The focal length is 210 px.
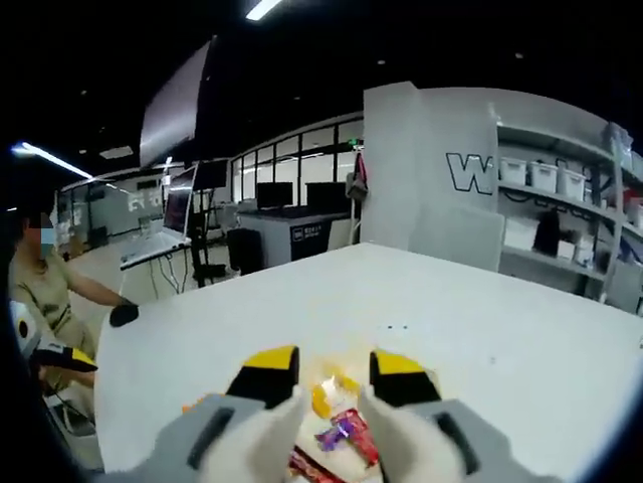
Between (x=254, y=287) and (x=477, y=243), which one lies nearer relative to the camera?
(x=254, y=287)

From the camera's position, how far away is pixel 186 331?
348 millimetres

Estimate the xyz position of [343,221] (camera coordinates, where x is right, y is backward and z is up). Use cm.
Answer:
(12.9, -257.9, 40.7)

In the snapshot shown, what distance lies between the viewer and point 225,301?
0.489 m

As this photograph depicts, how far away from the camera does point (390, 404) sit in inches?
2.54

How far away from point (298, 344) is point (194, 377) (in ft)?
0.659

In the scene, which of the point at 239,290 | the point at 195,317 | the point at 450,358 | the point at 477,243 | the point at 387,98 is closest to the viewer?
the point at 450,358

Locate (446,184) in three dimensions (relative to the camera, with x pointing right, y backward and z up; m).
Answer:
(1.333, -2.119, 0.824)

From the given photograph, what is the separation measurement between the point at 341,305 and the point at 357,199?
2.242 meters

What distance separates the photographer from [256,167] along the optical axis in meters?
4.924

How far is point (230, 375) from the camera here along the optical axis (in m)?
0.266

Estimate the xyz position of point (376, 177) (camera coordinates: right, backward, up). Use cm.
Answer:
(54.5, -248.2, 96.8)

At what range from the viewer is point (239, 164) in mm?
5204

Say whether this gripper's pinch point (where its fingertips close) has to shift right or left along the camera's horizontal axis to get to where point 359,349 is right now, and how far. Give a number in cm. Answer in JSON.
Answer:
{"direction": "right", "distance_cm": 3.1}

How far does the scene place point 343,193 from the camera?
3210 millimetres

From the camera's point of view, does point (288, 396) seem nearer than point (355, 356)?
Yes

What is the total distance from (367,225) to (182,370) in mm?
2613

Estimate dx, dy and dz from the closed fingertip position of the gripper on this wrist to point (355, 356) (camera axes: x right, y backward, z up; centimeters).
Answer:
(2.4, -17.5, -10.3)

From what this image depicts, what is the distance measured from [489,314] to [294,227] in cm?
199.0

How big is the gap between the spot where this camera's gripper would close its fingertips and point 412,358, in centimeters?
26.1

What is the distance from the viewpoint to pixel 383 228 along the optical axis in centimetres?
258.5

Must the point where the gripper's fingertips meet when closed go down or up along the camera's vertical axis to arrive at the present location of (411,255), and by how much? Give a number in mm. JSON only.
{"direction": "up", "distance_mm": 55}

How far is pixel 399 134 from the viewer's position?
2.167m

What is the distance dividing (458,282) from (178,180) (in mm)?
1096

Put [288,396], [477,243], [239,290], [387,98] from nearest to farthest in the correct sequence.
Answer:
[288,396]
[239,290]
[477,243]
[387,98]

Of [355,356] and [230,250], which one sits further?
[230,250]

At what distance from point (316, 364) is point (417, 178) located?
8.000 ft
